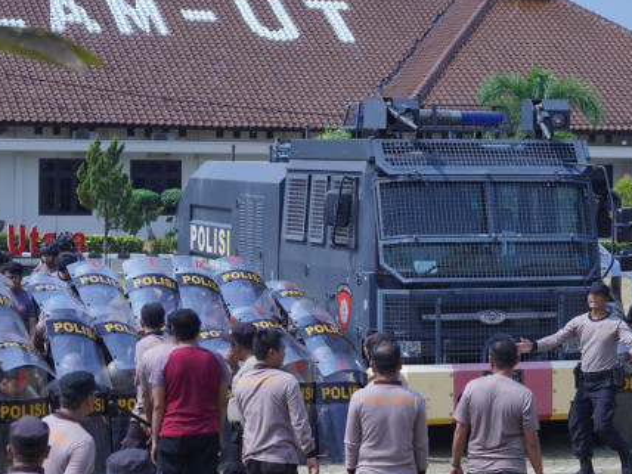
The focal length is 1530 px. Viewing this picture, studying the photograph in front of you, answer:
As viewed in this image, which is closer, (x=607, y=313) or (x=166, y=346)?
(x=166, y=346)

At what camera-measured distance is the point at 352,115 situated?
17377 mm

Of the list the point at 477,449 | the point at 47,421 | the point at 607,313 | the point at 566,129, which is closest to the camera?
the point at 47,421

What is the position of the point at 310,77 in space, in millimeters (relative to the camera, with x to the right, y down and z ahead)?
(-148, -4628, 44336)

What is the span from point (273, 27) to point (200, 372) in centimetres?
3756

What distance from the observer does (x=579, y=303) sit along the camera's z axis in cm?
1475

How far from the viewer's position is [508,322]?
14546mm

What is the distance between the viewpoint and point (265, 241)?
1724 centimetres

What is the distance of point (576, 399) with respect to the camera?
13571 mm

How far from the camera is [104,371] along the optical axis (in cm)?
1393

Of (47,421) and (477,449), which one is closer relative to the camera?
(47,421)

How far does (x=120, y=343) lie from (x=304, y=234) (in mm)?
2639

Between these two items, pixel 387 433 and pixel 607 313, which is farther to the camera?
pixel 607 313

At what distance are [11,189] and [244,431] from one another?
32.2m

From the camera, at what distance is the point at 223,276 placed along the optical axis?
50.6 feet

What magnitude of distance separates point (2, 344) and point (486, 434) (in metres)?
5.68

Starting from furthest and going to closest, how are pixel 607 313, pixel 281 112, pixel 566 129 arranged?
1. pixel 281 112
2. pixel 566 129
3. pixel 607 313

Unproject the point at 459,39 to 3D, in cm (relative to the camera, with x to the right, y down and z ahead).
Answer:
(430, -591, 4548)

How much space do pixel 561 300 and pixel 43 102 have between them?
1130 inches

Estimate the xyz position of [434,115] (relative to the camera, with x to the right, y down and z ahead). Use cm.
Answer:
(127, -130, 1633)

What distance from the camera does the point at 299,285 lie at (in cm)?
1614

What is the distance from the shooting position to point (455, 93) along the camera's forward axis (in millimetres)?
43517

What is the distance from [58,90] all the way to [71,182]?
2.60 m
